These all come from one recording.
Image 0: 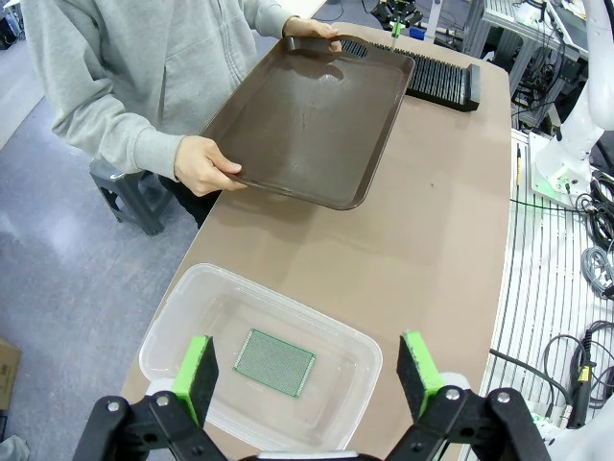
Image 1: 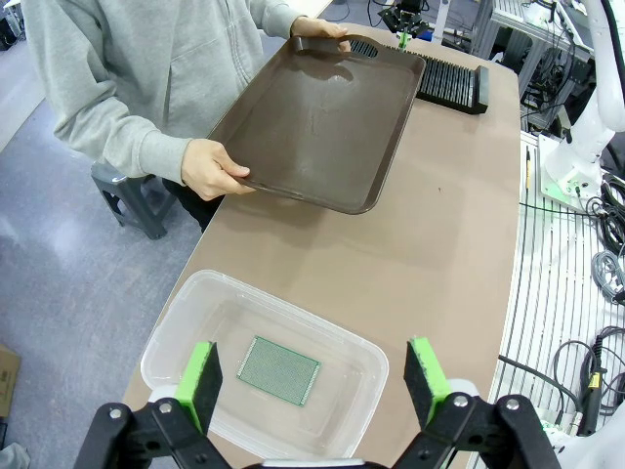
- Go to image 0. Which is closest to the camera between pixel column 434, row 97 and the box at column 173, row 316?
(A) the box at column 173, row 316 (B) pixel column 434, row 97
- (A) the box at column 173, row 316
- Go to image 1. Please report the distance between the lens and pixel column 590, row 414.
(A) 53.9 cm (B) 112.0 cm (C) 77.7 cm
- (A) 53.9 cm
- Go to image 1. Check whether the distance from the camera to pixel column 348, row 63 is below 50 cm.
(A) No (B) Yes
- (A) No
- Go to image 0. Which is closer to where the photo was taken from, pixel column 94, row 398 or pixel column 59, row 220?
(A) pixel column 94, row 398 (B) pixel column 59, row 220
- (A) pixel column 94, row 398
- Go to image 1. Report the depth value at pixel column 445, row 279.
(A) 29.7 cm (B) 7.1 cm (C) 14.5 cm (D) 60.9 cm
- (D) 60.9 cm
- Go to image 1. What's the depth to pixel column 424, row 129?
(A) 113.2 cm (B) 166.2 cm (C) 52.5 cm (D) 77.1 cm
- (D) 77.1 cm
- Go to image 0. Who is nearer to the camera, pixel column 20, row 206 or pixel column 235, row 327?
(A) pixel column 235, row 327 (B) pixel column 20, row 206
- (A) pixel column 235, row 327
